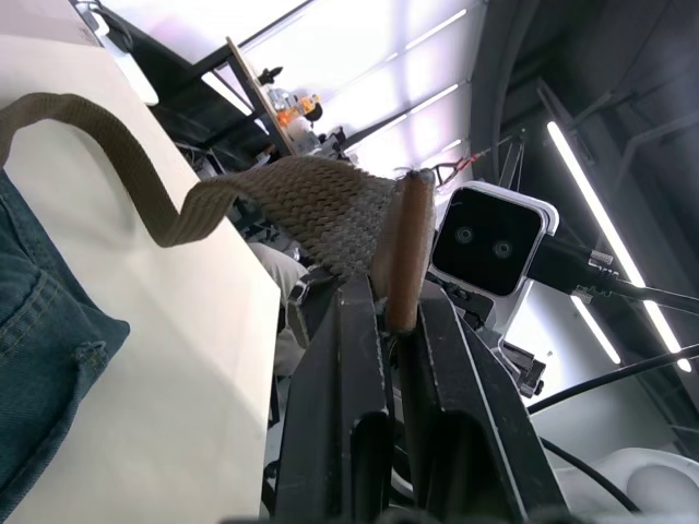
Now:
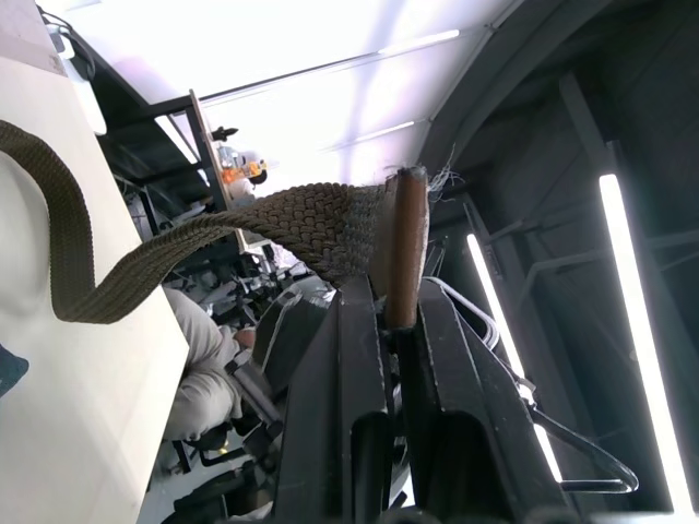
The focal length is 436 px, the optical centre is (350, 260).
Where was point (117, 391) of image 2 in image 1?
[221, 337]
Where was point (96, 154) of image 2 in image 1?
[149, 118]
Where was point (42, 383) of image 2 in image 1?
[150, 339]
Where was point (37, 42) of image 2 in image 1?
[63, 16]
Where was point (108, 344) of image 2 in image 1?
[203, 296]
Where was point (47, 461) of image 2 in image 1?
[173, 405]
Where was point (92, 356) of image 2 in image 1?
[190, 308]
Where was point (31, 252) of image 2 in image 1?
[110, 222]
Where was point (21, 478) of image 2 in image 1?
[154, 421]
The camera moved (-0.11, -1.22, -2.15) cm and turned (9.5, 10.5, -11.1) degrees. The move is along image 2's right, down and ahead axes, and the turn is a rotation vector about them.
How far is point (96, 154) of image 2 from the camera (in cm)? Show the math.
In image 1: (149, 118)
Lens distortion: small
Corrected for the turn = (149, 118) rotated by (-9.5, -10.5, 11.1) degrees = (83, 139)
Parallax in y = 139 − 154 = -15 px
Pixels from centre = 139 − 260 = -121 px
Depth = (focal length × move down − pixels from centre × move ahead) ÷ parallax = (436 × (-1.22) − (-121) × (-2.15)) ÷ (-15) = (-531.92 − 260.15) ÷ (-15) = -792.07 ÷ (-15) = 52.8 cm
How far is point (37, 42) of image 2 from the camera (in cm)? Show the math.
In image 1: (63, 16)
Lens distortion: small
Corrected for the turn = (63, 16) rotated by (-9.5, -10.5, 11.1) degrees = (18, 19)
Parallax in y = 19 − 42 = -23 px
Pixels from centre = 19 − 260 = -241 px
Depth = (focal length × move down − pixels from centre × move ahead) ÷ parallax = (436 × (-1.22) − (-241) × (-2.15)) ÷ (-23) = (-531.92 − 518.15) ÷ (-23) = -1050.07 ÷ (-23) = 45.7 cm
